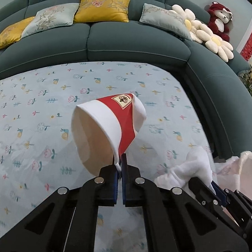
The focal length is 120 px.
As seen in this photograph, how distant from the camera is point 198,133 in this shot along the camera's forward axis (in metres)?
0.215

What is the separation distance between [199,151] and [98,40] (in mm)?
670

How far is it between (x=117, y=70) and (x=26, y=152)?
0.853 feet

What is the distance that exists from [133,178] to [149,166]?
3.66 inches

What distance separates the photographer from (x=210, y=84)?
53.4 centimetres

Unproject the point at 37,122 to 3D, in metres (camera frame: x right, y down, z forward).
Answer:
(-0.155, -0.006, 0.168)

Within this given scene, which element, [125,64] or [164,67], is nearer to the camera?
[125,64]

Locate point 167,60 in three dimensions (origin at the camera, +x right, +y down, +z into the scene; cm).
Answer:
(28.7, -43.4, 68.4)

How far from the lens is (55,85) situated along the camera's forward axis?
214mm

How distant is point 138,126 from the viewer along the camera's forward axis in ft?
0.472

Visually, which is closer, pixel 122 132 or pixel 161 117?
pixel 122 132

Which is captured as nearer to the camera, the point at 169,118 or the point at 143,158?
the point at 143,158

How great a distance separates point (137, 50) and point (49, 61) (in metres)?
0.517

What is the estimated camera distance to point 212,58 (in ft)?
2.064

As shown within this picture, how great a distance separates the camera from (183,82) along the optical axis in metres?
0.919

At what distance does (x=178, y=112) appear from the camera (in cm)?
23.2

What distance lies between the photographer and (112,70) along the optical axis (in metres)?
0.260
